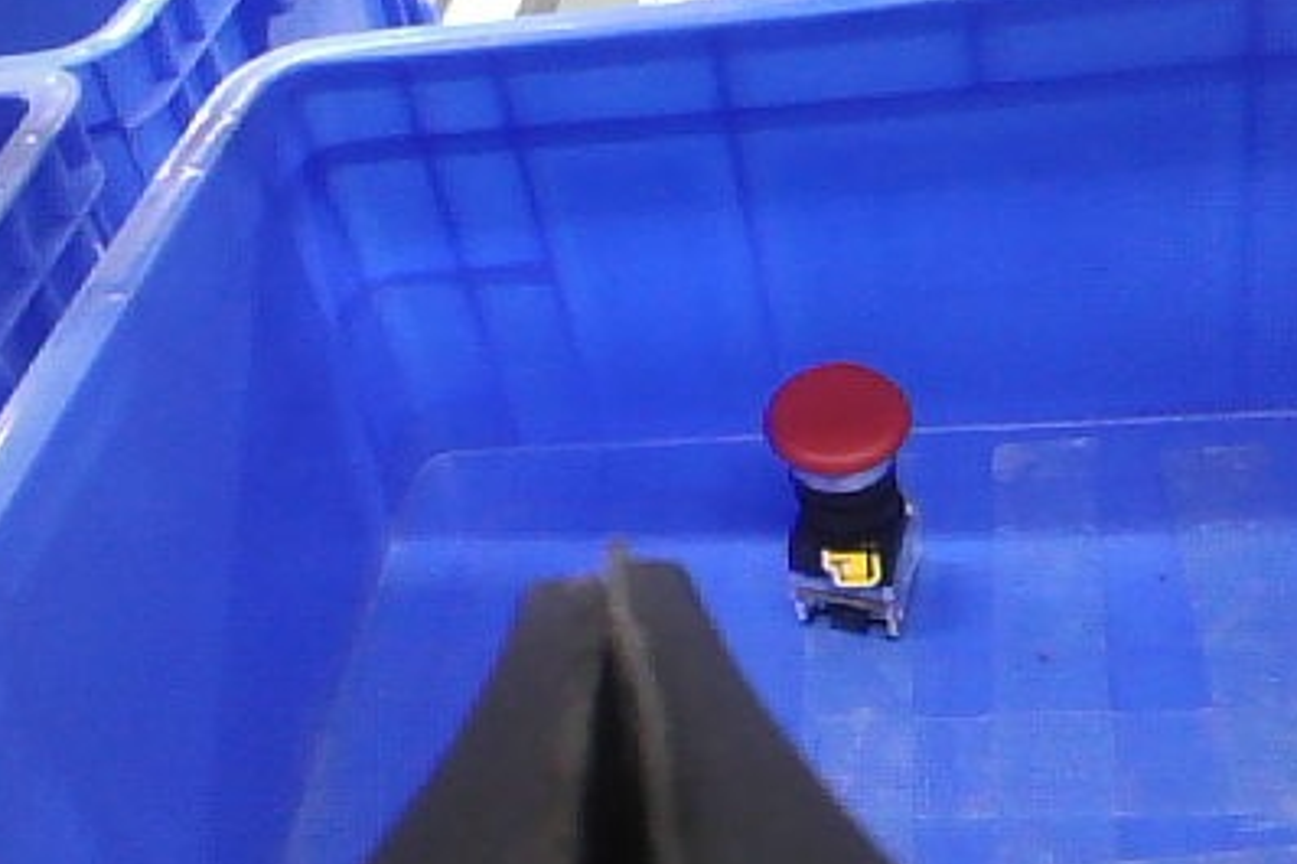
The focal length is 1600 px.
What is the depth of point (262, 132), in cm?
46.5
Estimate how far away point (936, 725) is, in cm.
43.9
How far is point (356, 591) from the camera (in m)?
0.506
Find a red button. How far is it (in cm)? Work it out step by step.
Position in the image: (835, 418)
Endpoints: (767, 418), (910, 418)
Apparent size = 910 - 767 = 143 px
Real size ~ 3.8 cm
Distance from the camera = focal length * real size / apparent size = 1600 * 3.8 / 143 = 42.5 cm
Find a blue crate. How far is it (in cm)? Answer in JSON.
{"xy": [1226, 242], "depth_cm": 45.9}
